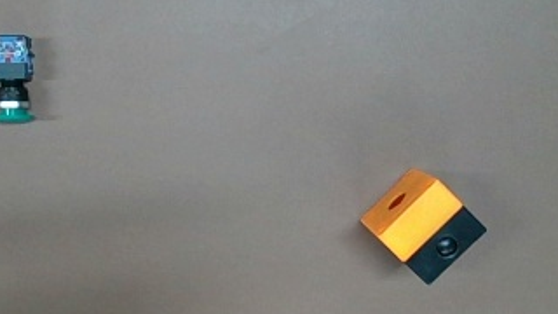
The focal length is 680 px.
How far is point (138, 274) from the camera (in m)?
0.673
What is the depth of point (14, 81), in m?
0.618
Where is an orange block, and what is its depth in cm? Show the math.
Location: (410, 213)
Endpoints: (381, 242), (441, 183)
Size in the image = sqrt((441 - 381)^2 + (242 - 183)^2) = 84 px
True size: about 7.1 cm
Depth = focal length * true size / size in the image = 680 * 7.1 / 84 = 57.5 cm
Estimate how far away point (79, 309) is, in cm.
68.0
